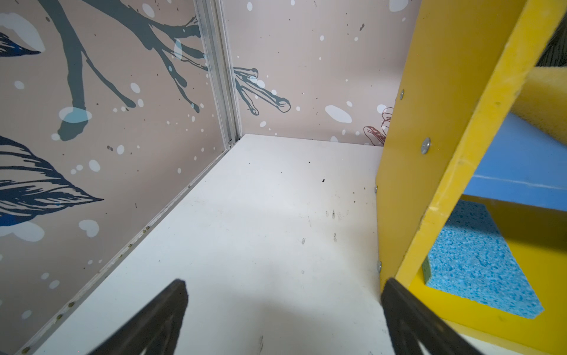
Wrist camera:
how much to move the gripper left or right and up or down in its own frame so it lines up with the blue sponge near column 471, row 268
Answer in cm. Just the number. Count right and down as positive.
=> [17.4, 6.7]
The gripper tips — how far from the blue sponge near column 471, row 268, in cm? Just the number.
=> 19.6
